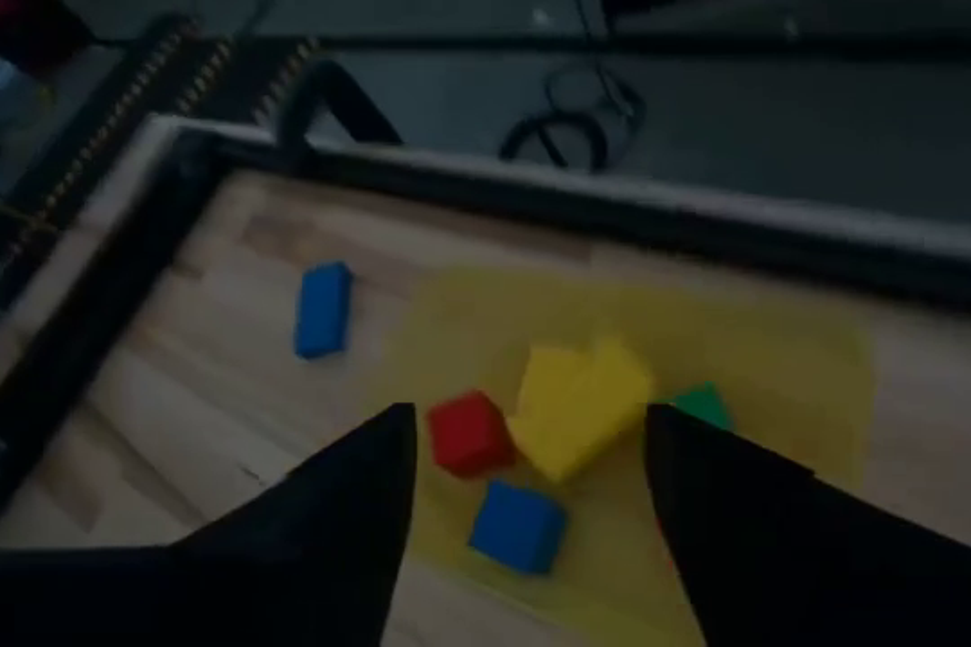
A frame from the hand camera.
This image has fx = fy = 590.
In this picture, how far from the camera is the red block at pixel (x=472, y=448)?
Around 27.0 centimetres.

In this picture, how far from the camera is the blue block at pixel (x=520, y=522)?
Around 24.6 centimetres.

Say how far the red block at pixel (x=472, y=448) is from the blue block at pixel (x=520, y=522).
Around 4.1 centimetres.

